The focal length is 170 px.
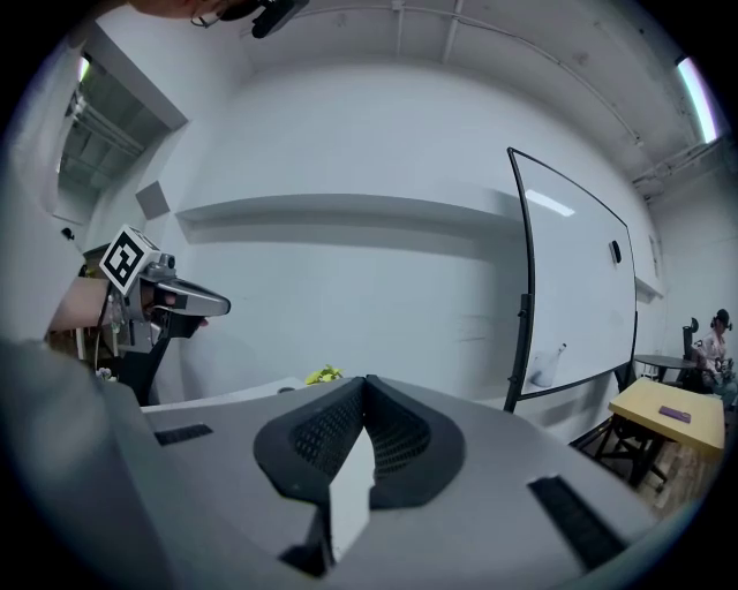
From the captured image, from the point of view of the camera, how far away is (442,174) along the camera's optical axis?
600 mm

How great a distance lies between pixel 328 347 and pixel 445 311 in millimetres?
535

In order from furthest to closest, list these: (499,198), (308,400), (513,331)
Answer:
1. (513,331)
2. (499,198)
3. (308,400)

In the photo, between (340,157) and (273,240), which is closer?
(340,157)

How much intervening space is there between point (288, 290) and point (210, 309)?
1.942 ft

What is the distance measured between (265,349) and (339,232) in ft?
2.120

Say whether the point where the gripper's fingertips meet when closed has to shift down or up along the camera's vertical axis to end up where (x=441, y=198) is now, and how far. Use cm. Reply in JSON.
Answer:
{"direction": "up", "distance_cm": 41.1}

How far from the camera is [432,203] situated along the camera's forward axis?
23.62 inches

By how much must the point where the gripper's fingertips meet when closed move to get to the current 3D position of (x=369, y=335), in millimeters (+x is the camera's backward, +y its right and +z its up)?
(-616, 7, -132)

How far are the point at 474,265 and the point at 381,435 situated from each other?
827mm

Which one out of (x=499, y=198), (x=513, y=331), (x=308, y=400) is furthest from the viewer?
(x=513, y=331)

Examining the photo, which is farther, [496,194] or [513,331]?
[513,331]

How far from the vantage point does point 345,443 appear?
8.0 cm

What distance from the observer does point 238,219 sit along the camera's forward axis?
2.513 feet

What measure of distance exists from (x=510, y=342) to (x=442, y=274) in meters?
0.493

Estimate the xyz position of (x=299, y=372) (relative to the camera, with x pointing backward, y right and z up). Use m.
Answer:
(-0.717, -0.320, -0.366)

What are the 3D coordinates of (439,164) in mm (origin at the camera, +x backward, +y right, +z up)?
(-605, 295, 540)

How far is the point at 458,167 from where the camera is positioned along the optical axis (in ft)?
1.976

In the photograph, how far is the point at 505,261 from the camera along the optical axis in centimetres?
72.2

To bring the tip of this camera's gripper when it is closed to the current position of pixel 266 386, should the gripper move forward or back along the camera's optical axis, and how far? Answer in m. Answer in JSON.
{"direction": "forward", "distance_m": 0.403}

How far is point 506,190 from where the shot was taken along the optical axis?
0.589 meters

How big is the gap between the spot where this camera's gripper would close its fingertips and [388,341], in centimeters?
63.9

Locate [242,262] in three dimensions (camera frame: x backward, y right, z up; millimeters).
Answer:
(-752, -635, 151)

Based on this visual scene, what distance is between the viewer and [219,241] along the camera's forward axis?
30.03 inches

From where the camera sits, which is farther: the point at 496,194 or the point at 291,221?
the point at 291,221

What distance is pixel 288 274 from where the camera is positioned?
74.3 centimetres

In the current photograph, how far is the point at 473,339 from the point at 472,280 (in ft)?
0.881
